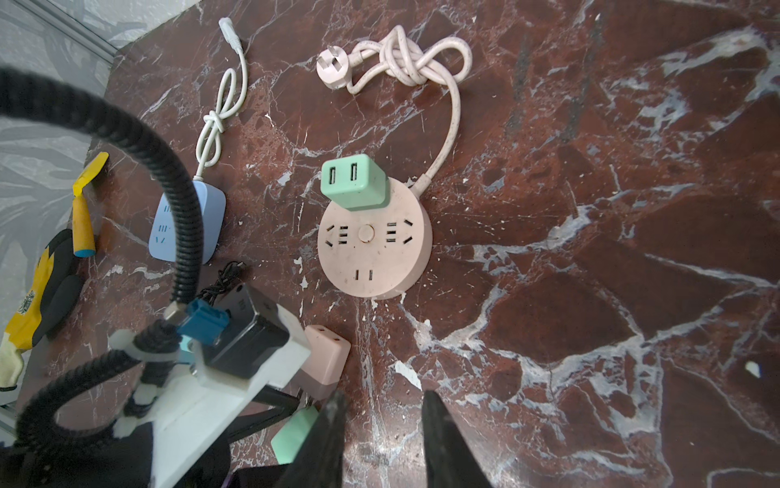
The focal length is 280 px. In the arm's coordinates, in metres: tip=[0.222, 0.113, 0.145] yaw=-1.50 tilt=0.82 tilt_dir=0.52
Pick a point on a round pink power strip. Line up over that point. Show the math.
Round pink power strip: pixel (375, 249)
Spot straight below the gripper: (450, 358)
Error right in the picture ≈ -0.050 m
Error up in the picture ≈ 0.080 m
Picture right, in the arm's axes = (cos(yaw), sin(yaw)) = (cos(-1.50), sin(-1.50)) = (0.071, -0.997)
Picture up, in the arm's axes = (-sin(yaw), cos(yaw)) = (0.997, 0.071)
Move = error right × picture right + error up × picture up = -0.050 × (0.071, -0.997) + 0.080 × (0.997, 0.071) = (0.076, 0.056) m
New position = tip + move = (0.222, 0.113) + (0.076, 0.056) = (0.298, 0.169) m
Length of the move = √(0.076² + 0.056²) = 0.094 m
Lined up before the move (within 0.02 m)? 0.094 ≥ 0.02, so no
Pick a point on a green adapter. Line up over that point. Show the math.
Green adapter: pixel (354, 181)
Spot straight below the gripper: (450, 358)
Error right in the picture ≈ -0.046 m
Error up in the picture ≈ 0.116 m
Picture right, in the arm's axes = (cos(yaw), sin(yaw)) = (cos(-1.50), sin(-1.50)) = (0.071, -0.997)
Picture up, in the arm's axes = (-sin(yaw), cos(yaw)) = (0.997, 0.071)
Move = error right × picture right + error up × picture up = -0.046 × (0.071, -0.997) + 0.116 × (0.997, 0.071) = (0.112, 0.054) m
New position = tip + move = (0.222, 0.113) + (0.112, 0.054) = (0.334, 0.167) m
Length of the move = √(0.112² + 0.054²) = 0.124 m
Lined up before the move (within 0.02 m)? 0.124 ≥ 0.02, so no
